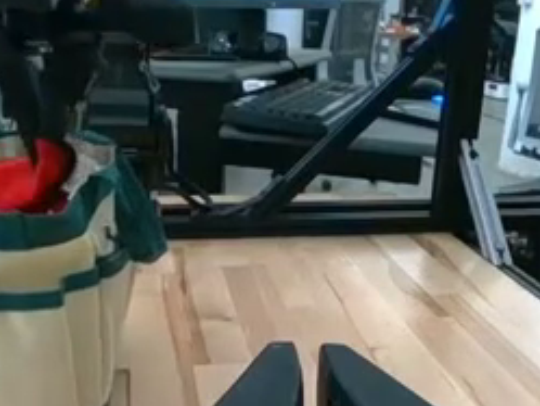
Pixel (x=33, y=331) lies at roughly 12.0 inches from the camera.
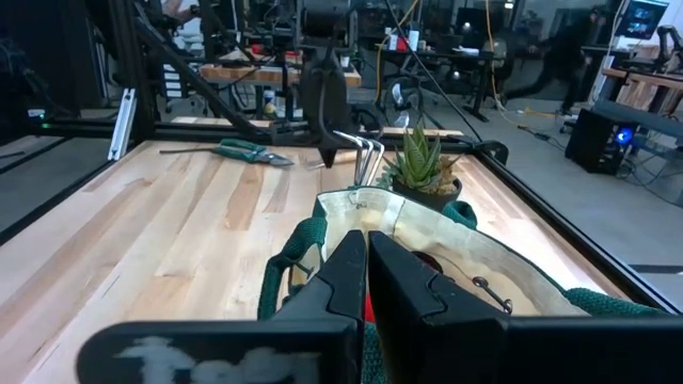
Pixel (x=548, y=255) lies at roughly 18.2 inches from the camera.
